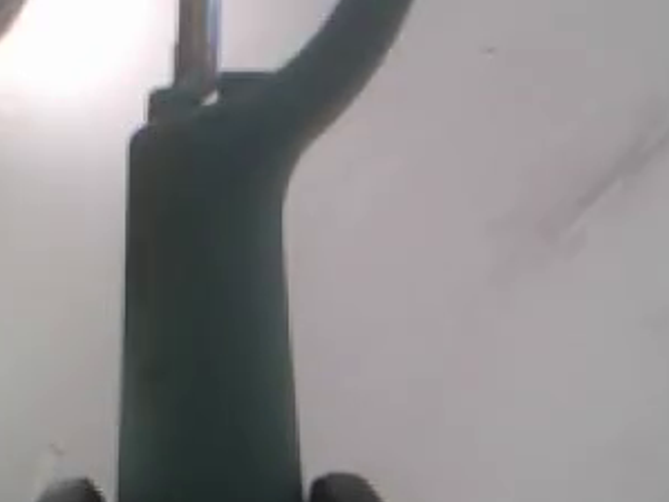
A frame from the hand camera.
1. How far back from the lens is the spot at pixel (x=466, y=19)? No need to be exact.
Approx. 35 cm.
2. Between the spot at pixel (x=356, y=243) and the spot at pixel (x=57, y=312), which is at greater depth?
The spot at pixel (x=57, y=312).
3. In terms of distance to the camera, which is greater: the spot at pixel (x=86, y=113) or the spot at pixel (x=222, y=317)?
The spot at pixel (x=86, y=113).
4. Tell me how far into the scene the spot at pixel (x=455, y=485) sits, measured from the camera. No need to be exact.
Approx. 30 cm.
